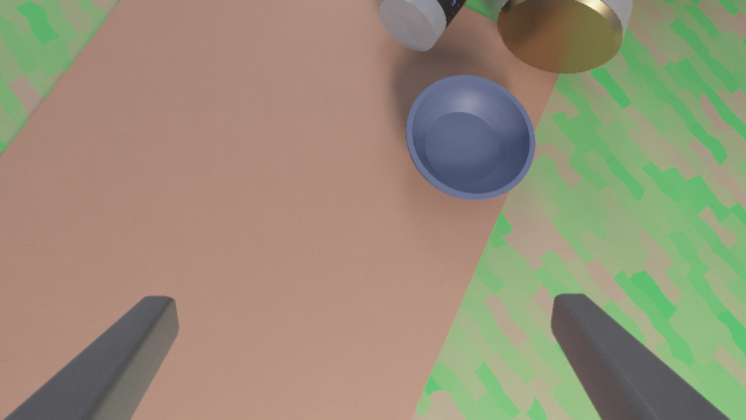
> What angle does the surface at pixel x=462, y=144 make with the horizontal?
roughly 0°
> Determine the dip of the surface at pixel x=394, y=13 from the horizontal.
roughly 90°
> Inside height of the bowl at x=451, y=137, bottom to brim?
roughly 21 mm
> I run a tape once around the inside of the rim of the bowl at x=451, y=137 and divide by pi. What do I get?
roughly 82 mm
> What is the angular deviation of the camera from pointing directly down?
roughly 16°
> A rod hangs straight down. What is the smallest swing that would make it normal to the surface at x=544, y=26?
roughly 90°
